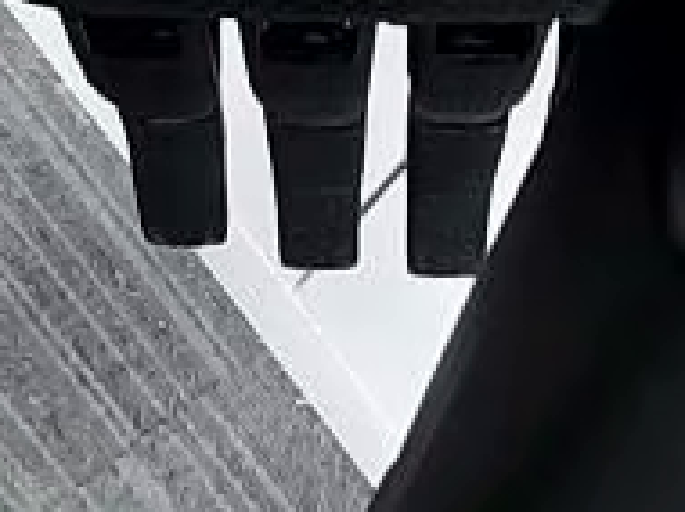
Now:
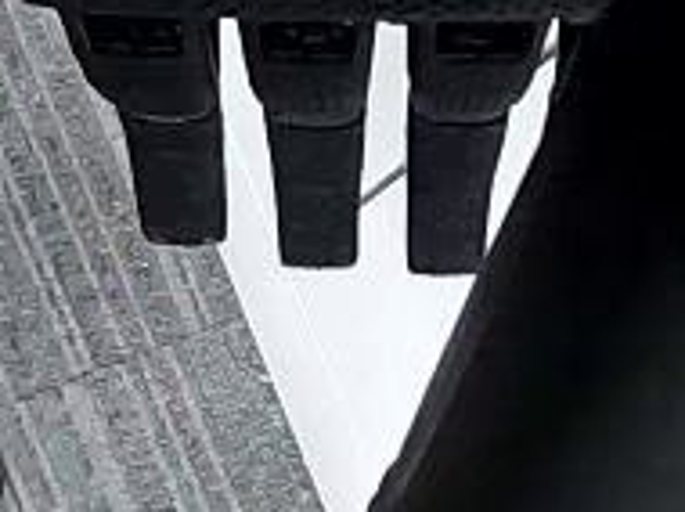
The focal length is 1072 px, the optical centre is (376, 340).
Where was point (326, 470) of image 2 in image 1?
hidden
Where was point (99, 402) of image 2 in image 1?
[153, 466]
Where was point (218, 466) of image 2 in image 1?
[280, 497]
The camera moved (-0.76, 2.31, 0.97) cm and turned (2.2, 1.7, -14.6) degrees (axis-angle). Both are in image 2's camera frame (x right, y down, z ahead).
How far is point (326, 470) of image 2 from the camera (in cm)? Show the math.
Same point in image 1: hidden, so can't triangulate
Depth by eye ~ 58.5 cm
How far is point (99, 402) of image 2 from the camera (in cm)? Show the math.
Same point in image 1: (153, 466)
Lens distortion: small
With the camera's turn undone = (153, 466) rotated by (-2.2, -1.7, 14.6) degrees = (89, 443)
Parallax in y = 443 - 402 = 41 px
Pixels from centre = 443 - 340 = 103 px
Depth = (focal length * move down - pixels from centre * move ahead) / parallax = (1072 * 2.31 - 103 * 0.97) / 41 = (2476.32 - 99.91) / 41 = 2376.41 / 41 = 58.0 cm
